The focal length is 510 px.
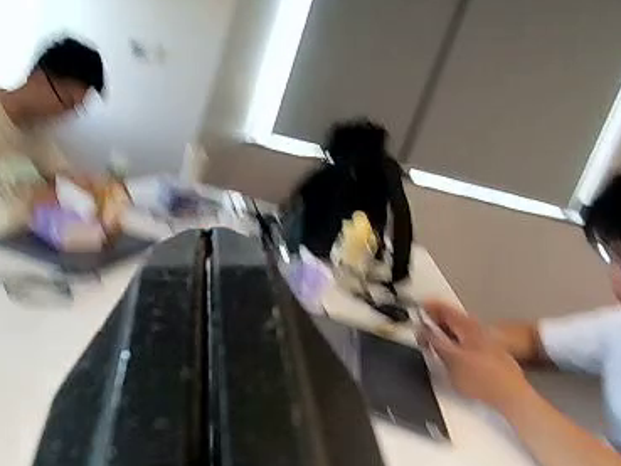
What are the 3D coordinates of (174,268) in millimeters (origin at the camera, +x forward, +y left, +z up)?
(76, 21, -5)

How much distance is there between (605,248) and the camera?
777 mm

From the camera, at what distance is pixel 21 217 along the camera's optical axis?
967 millimetres

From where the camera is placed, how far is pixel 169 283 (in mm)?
72

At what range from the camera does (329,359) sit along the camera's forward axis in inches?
2.69

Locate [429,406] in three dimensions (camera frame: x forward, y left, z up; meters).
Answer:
(0.786, -0.167, -0.248)

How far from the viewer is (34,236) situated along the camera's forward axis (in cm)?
92.8

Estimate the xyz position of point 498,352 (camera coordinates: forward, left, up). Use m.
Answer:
(0.851, -0.282, -0.181)

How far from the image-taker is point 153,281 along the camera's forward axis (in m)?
0.072

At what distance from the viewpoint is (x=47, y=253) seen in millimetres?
872

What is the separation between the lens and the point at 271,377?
6.2 centimetres

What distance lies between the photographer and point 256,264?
3.08 inches
